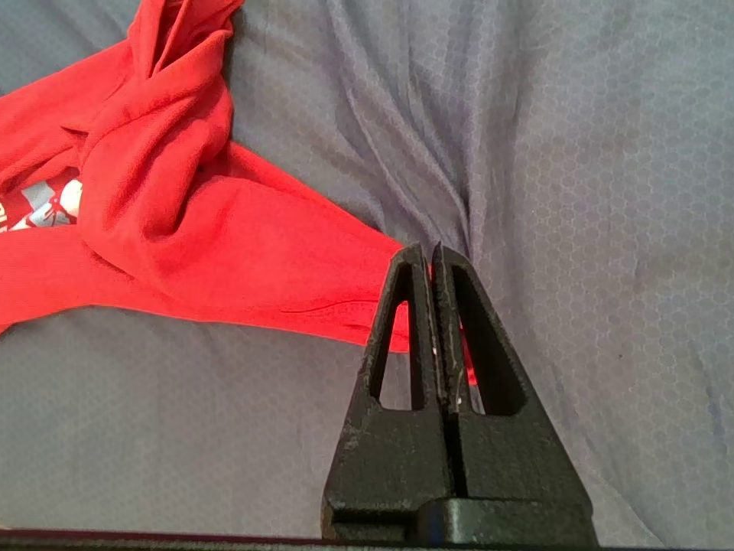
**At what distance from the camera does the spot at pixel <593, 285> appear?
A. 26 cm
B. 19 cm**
A

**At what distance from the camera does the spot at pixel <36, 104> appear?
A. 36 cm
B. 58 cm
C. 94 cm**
A

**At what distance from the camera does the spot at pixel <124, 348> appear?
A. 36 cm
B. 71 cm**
A

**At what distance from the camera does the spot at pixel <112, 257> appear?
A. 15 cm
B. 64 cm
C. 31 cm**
C

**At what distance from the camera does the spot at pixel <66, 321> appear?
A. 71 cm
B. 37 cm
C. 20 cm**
B

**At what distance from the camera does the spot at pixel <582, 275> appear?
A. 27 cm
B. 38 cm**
A

